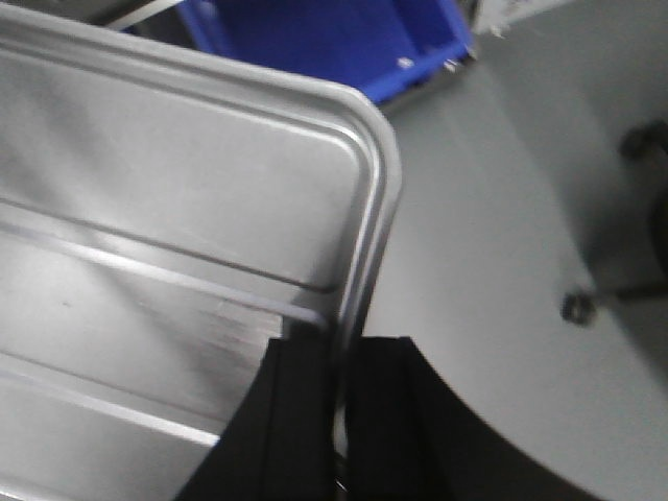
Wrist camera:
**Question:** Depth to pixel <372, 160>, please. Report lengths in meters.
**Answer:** 0.121

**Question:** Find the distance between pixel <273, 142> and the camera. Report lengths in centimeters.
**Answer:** 12.7

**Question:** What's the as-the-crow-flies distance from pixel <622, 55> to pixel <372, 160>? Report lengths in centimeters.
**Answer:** 121.8

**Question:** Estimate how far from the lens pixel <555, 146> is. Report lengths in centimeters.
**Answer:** 102.1

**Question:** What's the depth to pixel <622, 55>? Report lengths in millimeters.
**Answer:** 1111

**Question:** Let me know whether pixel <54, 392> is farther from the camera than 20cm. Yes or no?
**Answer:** No

